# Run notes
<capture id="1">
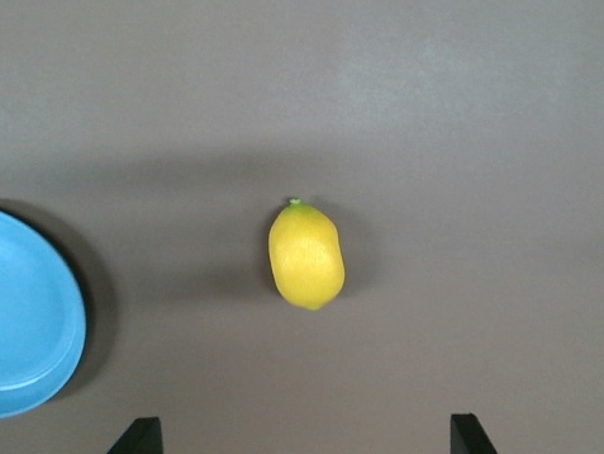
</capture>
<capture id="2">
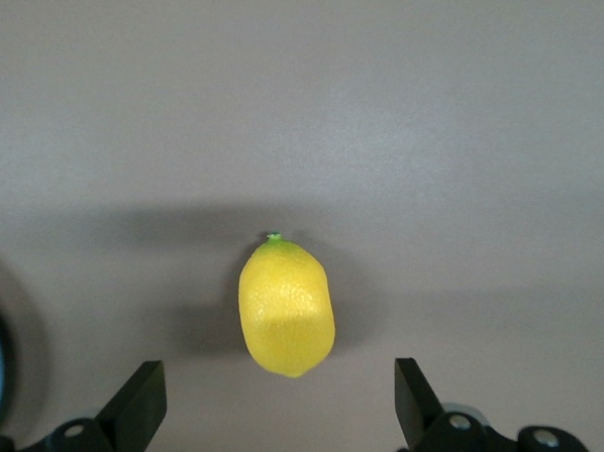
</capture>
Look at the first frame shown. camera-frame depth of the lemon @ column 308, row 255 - 38.1 cm
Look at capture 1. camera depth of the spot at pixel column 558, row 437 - 46.3 cm
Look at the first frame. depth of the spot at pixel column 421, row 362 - 45.4 cm
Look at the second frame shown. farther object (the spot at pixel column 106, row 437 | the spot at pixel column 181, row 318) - The spot at pixel column 181, row 318
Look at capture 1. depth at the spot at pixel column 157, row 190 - 43.6 cm
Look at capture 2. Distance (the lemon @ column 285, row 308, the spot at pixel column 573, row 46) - 26.5 cm
